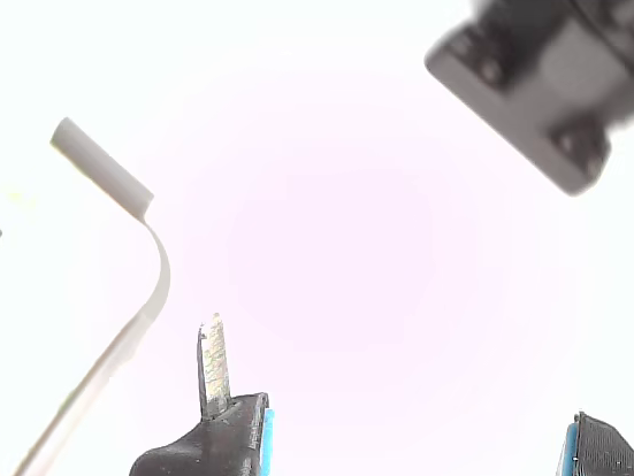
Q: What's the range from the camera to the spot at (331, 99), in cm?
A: It's roughly 46.6 centimetres from the lens.
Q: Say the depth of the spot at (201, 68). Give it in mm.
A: 436 millimetres from the camera.
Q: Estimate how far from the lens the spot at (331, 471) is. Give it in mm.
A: Roughly 362 millimetres from the viewpoint.
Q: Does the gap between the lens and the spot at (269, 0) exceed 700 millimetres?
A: no
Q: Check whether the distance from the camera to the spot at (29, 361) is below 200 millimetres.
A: no
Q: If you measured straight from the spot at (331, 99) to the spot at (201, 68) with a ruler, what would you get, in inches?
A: I get 3.2 inches.
